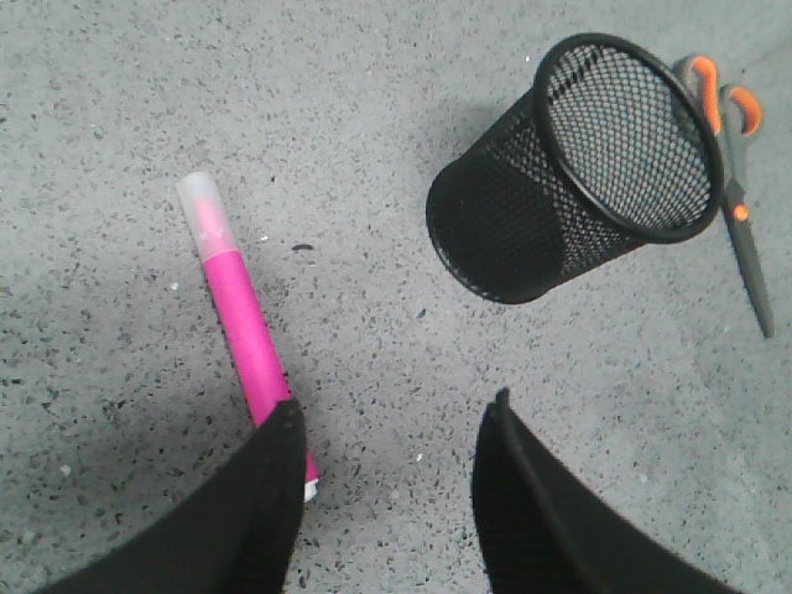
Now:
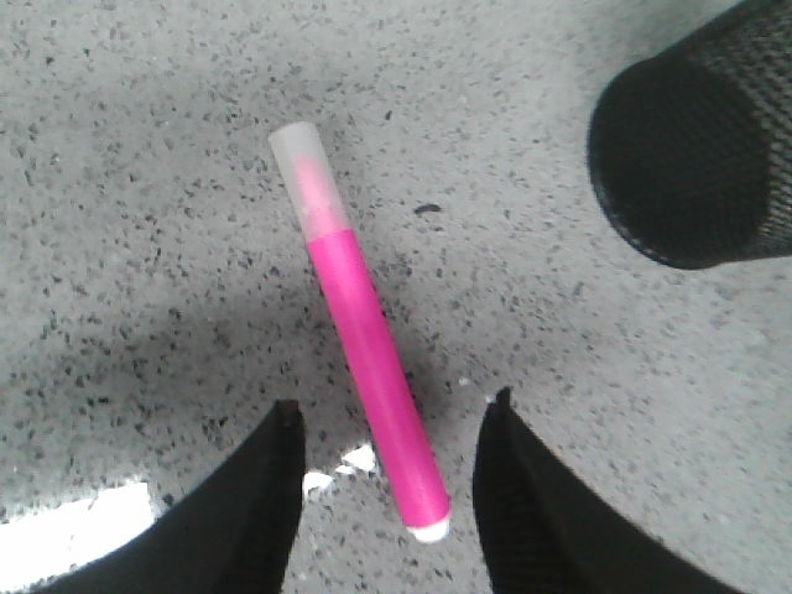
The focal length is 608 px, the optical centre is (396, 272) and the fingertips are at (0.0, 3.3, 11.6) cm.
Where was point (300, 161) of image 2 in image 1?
[200, 199]
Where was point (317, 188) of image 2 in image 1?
[213, 220]
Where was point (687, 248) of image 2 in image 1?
[503, 286]
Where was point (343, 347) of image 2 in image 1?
[229, 346]
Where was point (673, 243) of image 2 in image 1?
[492, 282]
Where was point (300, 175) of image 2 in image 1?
[199, 209]
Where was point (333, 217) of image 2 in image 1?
[225, 241]
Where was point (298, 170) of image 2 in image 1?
[198, 206]
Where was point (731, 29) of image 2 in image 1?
[508, 137]
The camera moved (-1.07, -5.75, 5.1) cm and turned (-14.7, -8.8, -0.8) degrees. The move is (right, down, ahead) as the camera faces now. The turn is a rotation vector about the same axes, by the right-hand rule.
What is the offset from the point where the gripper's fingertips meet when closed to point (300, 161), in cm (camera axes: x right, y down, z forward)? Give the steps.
Match in image 1: (200, 199)
Lens distortion: small
Without the rotation = (200, 199) rotated by (14.7, 8.8, 0.8) degrees = (292, 36)
Shift in y = 36 - 161 = -125 px
Pixels from centre = 36 - 272 = -236 px
Depth = (focal length * move down - pixels from centre * move ahead) / shift = (608 * (-5.75) - (-236) * 5.1) / (-125) = (-3496 - (-1203.6)) / (-125) = -2292.4 / (-125) = 18.3 cm
Right of the camera = (x - centre x) * depth / focal length = (300 - 396) * 18.3 / 608 = -2.9 cm
Down from the camera = (y - centre y) * depth / focal length = (161 - 272) * 18.3 / 608 = -3.3 cm
Offset = (right, down, depth) - fingertips = (-2.9, -3.3, 18.3) - (0.0, 3.3, 11.6) = (-2.9, -6.6, 6.7) cm
Between the fingers? no
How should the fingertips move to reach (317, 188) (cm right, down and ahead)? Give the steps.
Match in image 1: (213, 220)
Lens distortion: small
Without the rotation = (213, 220) rotated by (14.7, 8.8, 0.8) degrees = (306, 58)
Shift in y = 58 - 188 = -130 px
Pixels from centre = 58 - 272 = -214 px
Depth = (focal length * move down - pixels from centre * move ahead) / shift = (608 * (-5.75) - (-214) * 5.1) / (-130) = (-3496 - (-1091.4)) / (-130) = -2404.6 / (-130) = 18.5 cm
Right of the camera = (x - centre x) * depth / focal length = (317 - 396) * 18.5 / 608 = -2.4 cm
Down from the camera = (y - centre y) * depth / focal length = (188 - 272) * 18.5 / 608 = -2.6 cm
Offset = (right, down, depth) - fingertips = (-2.4, -2.6, 18.5) - (0.0, 3.3, 11.6) = (-2.4, -5.9, 6.9) cm
Between the fingers? no
